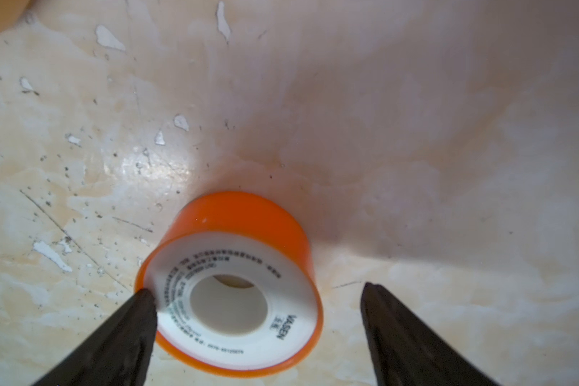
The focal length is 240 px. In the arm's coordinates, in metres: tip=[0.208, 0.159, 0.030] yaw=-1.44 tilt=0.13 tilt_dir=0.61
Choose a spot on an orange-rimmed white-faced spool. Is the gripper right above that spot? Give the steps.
Orange-rimmed white-faced spool: pixel (225, 272)
Where the gripper would land: (262, 302)
Gap right in the picture ≈ -0.013 m
Gap up in the picture ≈ 0.016 m
Picture right, in the arm's axes = (cos(yaw), sin(yaw)) = (cos(-1.44), sin(-1.44)) = (0.130, -0.991)
Picture up, in the arm's axes = (-sin(yaw), cos(yaw)) = (0.991, 0.130)
Move = gap right × picture right + gap up × picture up = -0.013 × (0.130, -0.991) + 0.016 × (0.991, 0.130) = (0.014, 0.015) m
Target = tip + move = (0.208, 0.159) + (0.014, 0.015) = (0.222, 0.174) m
Length of the move = √(0.014² + 0.015²) = 0.021 m
Lined up (within 0.02 m)? 0.021 ≥ 0.02, so no
